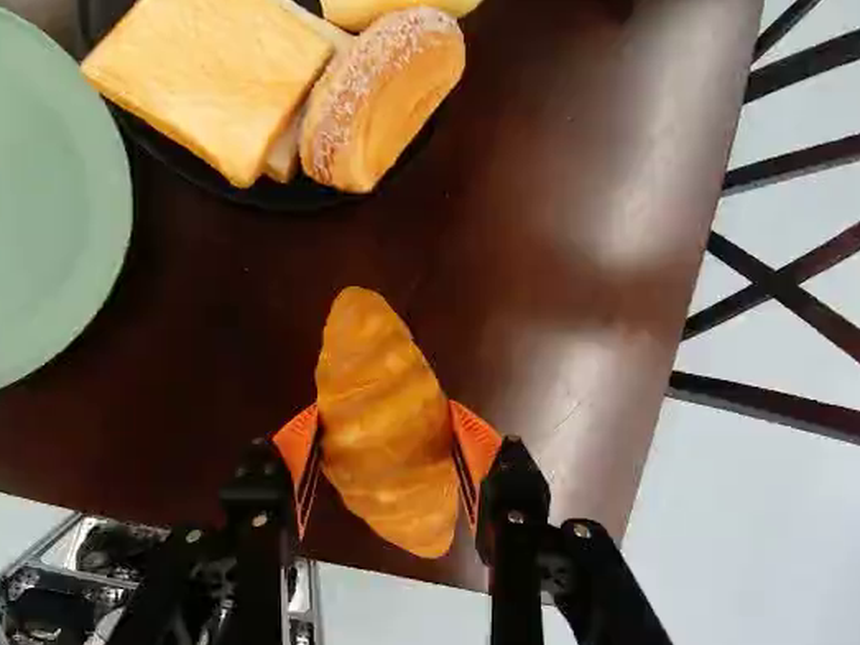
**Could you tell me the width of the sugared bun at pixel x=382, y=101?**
~0.07 m

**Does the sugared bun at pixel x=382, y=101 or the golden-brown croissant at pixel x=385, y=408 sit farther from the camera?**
The sugared bun

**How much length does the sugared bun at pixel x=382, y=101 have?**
~0.13 m

